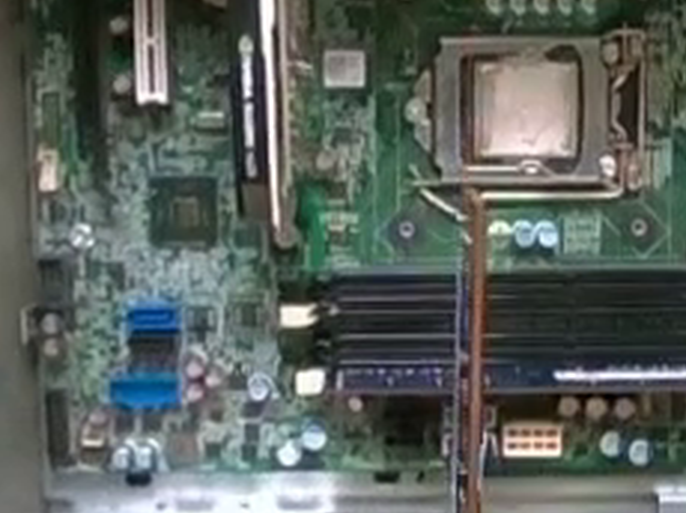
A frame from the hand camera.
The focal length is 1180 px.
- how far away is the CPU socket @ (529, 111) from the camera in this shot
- 372 millimetres.
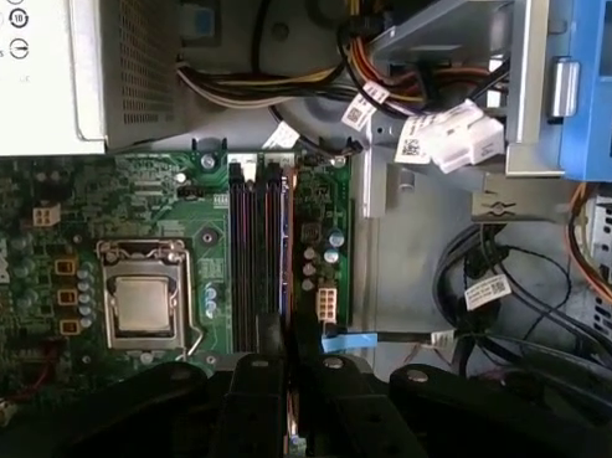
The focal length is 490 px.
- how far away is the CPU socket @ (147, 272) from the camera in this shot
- 280 millimetres.
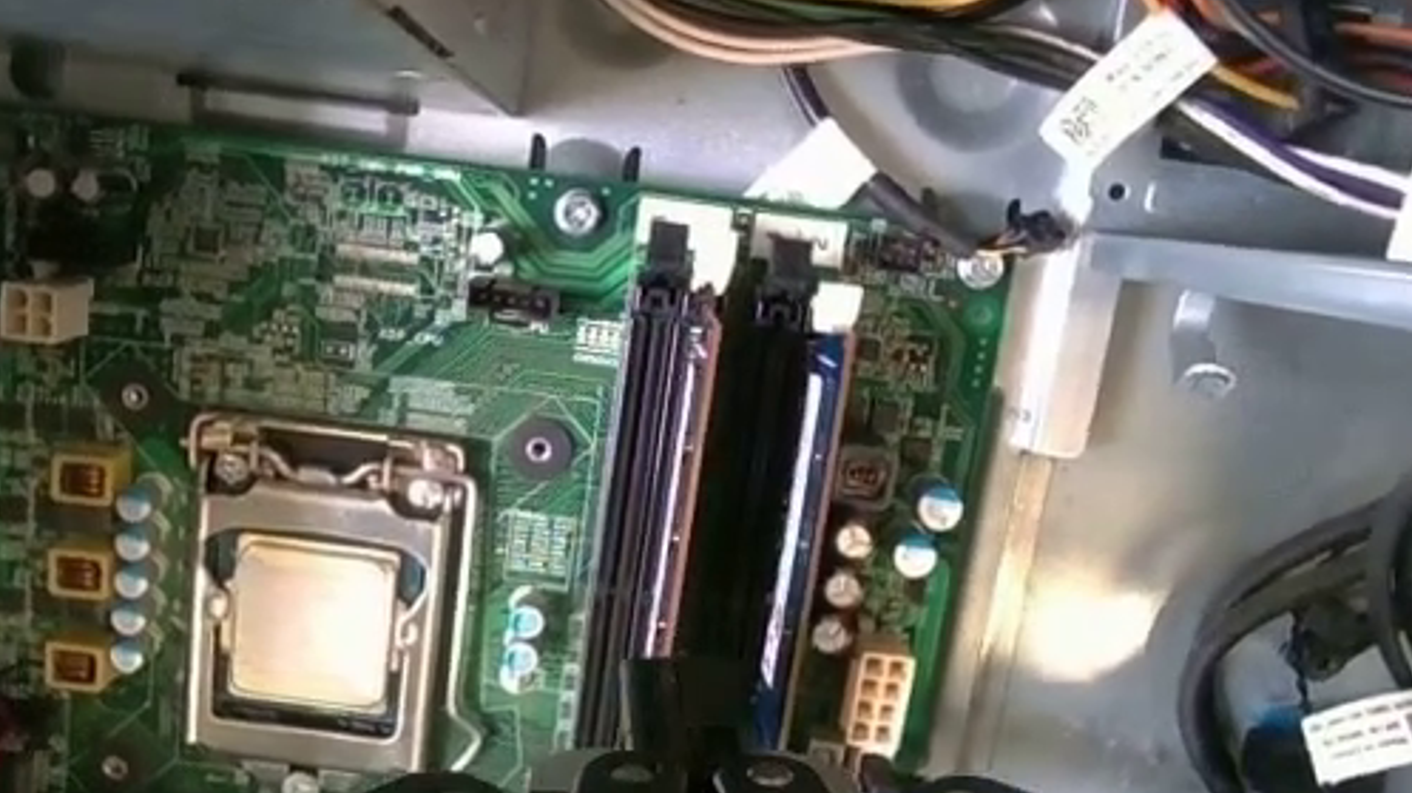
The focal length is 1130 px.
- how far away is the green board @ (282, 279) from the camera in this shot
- 201 millimetres.
